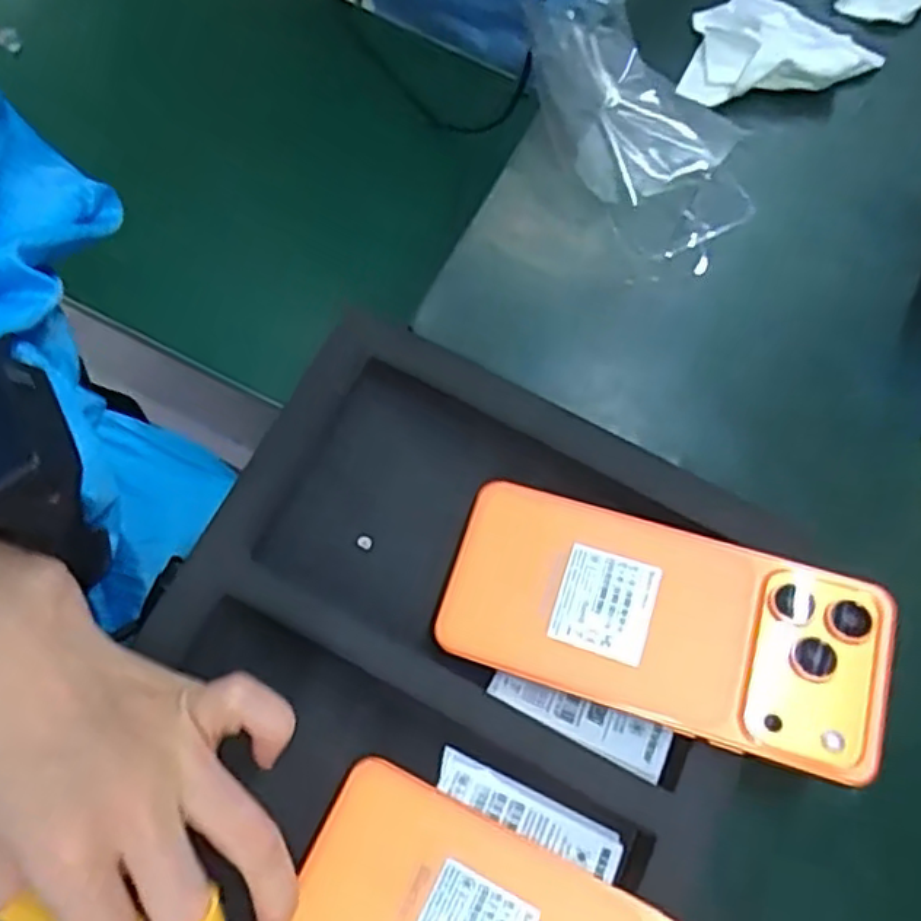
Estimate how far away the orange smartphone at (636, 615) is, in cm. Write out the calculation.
Edges: (451, 565), (888, 697)
Real size parallel to the image plane ≈ 17.6 cm
Size in the image = √((888 - 451)² + (697 - 565)²) = 457 px
Focal length ≈ 830 px
Depth = focal length × real size / size in the image = 830 × 17.6 / 457 = 32.0 cm
